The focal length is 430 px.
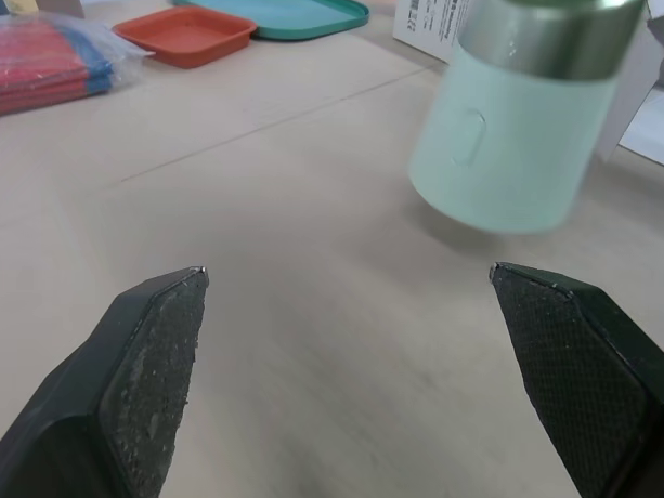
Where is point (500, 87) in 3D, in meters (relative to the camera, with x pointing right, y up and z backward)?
(0.070, 0.067, -0.175)

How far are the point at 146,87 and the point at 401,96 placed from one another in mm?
236

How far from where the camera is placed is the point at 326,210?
0.873 feet

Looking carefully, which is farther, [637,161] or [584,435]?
[637,161]

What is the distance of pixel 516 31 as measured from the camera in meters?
0.165

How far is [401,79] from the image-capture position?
42.5 centimetres

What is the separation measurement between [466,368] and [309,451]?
0.250ft

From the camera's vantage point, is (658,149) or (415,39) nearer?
(658,149)

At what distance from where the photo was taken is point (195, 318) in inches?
3.70

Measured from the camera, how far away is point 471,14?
0.179m

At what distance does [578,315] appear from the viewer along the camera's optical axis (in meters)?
0.071

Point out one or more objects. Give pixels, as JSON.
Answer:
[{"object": "silver band", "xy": [551, 31]}]

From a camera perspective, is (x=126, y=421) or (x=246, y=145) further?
(x=246, y=145)

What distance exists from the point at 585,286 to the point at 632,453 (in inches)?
1.10

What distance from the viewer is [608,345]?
0.212ft

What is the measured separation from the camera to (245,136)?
1.083 feet

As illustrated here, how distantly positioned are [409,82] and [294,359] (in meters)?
0.329

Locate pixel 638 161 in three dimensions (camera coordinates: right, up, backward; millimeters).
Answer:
(237, 67, -326)
